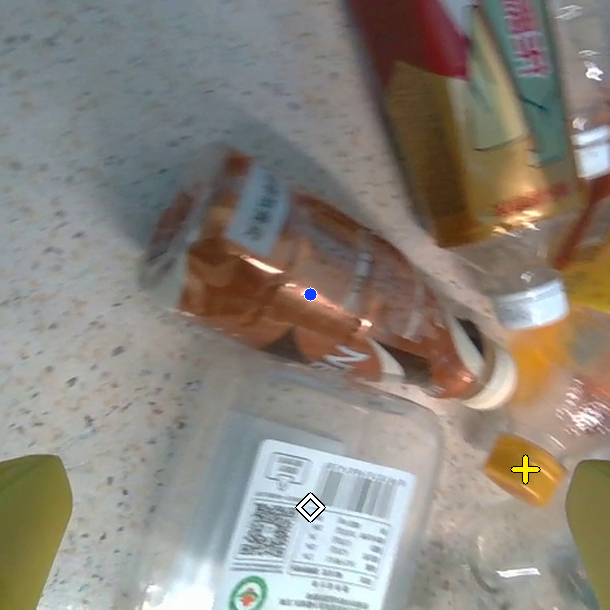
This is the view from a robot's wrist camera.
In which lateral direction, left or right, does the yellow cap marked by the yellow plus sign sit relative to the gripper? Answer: right
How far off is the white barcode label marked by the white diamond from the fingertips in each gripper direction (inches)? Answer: left 0.1 / down 2.3 / forward 1.7
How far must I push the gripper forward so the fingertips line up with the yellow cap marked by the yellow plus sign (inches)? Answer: 3.5
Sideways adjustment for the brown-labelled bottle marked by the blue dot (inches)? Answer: left 0.1
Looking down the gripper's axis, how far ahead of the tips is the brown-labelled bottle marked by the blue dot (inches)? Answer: 2.7
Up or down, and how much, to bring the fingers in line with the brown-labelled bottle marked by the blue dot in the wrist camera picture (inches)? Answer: up 0.2
